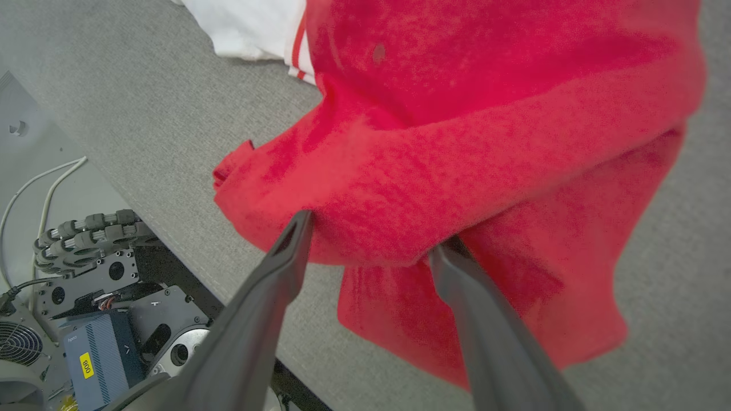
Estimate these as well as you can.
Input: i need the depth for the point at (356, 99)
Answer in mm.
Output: 139 millimeters from the camera.
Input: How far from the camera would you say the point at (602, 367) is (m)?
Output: Roughly 0.120 meters from the viewpoint.
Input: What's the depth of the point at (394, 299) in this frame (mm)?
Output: Close to 135 millimeters.
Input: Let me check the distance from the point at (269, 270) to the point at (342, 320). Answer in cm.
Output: Approximately 7.8 centimeters.
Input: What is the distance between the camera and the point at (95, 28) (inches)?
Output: 6.8 inches, roughly.
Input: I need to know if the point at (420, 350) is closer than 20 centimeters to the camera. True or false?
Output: True.
